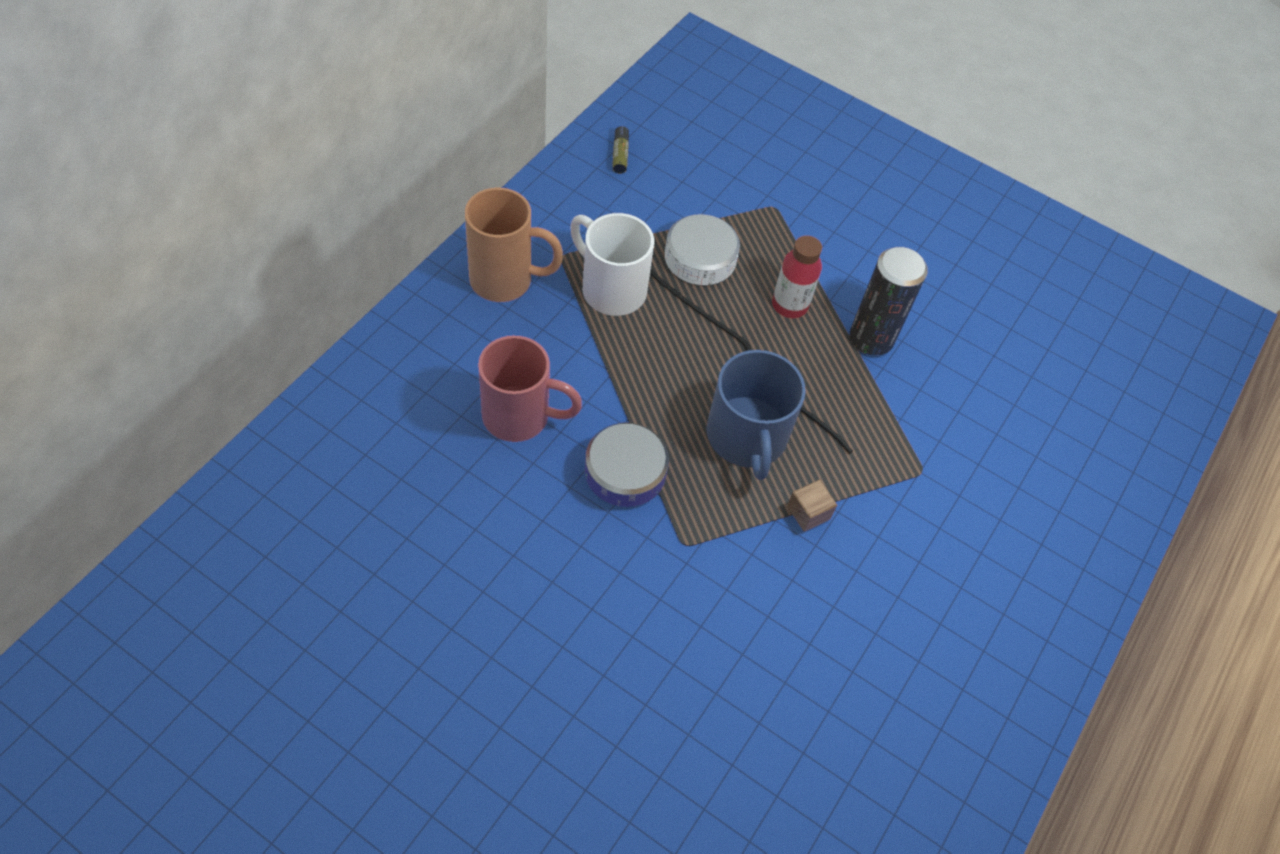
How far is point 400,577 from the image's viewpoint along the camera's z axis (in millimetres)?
1108

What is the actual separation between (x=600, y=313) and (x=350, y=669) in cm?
48.1

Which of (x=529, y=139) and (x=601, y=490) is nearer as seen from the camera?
(x=601, y=490)

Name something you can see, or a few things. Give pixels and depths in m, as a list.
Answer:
- can [887,300]: 1.207 m

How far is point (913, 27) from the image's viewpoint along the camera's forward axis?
2.834m

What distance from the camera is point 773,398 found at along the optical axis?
122.8 cm

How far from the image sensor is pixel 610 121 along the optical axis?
57.44 inches

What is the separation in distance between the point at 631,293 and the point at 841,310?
25.2 cm

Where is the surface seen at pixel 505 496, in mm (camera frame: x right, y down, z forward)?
(-137, 71, 1164)

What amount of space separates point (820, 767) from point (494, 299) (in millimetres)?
614

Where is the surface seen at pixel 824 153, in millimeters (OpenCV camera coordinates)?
(237, -351, 1461)

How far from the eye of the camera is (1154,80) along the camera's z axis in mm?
2804

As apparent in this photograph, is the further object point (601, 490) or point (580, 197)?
point (580, 197)

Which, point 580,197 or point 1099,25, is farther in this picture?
point 1099,25

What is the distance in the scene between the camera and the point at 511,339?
1157mm

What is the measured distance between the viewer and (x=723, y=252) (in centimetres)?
131.0

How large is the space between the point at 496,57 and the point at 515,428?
0.777 meters

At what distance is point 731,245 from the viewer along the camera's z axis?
1317 millimetres
